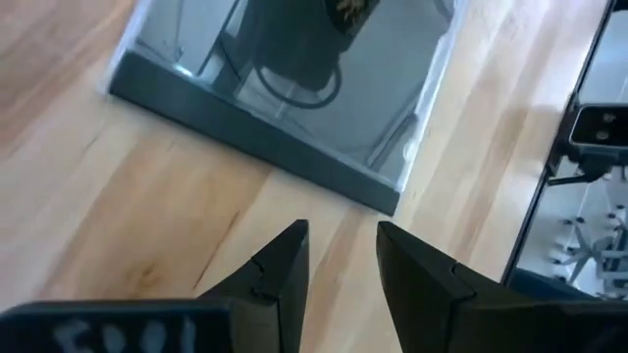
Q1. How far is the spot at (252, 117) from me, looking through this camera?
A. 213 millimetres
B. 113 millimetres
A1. B.

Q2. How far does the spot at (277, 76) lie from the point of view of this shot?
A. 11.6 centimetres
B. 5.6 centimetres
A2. A.

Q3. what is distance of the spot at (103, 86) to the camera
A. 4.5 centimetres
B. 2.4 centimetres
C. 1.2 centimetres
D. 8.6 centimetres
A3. D.

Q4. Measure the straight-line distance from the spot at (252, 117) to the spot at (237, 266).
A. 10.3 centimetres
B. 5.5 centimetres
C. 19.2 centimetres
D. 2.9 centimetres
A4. B.

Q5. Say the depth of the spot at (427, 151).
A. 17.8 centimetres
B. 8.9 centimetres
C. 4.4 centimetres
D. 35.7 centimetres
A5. A.

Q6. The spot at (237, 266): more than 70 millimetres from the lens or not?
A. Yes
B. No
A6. A.

